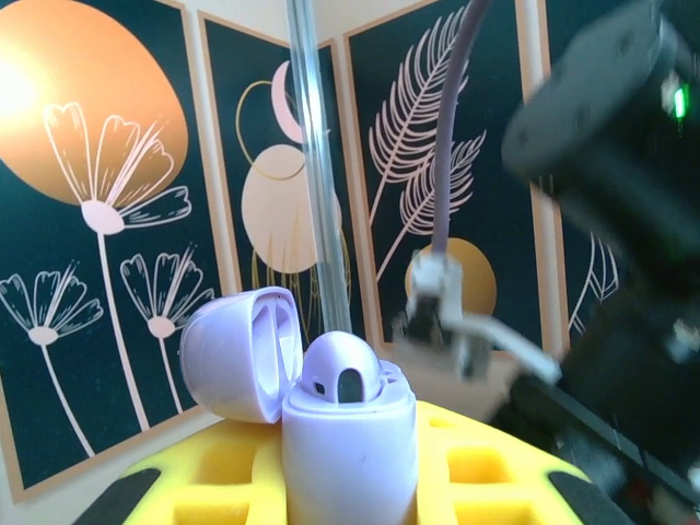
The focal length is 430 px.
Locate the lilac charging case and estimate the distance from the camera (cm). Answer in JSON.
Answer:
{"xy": [350, 443], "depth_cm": 5.6}

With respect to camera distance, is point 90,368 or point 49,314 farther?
point 90,368

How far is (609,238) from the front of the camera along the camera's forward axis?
0.482 ft

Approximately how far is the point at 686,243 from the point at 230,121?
72.2 centimetres

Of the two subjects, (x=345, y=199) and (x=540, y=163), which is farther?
(x=345, y=199)

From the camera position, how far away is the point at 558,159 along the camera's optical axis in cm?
13.2

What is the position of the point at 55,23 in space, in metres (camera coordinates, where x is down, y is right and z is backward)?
(-0.296, -0.359, -0.526)

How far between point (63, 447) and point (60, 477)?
34mm

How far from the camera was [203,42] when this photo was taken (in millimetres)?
702

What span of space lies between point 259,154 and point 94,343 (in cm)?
42.3

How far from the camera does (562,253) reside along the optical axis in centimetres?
68.0

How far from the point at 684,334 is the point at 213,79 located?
0.74 metres

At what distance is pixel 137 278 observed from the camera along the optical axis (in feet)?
1.96

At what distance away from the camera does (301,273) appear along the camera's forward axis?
87.6cm

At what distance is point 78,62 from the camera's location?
54.5 cm

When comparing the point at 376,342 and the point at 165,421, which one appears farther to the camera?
the point at 376,342

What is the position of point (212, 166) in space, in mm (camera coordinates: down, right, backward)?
(-161, -222, -708)

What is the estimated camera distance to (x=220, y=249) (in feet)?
2.35
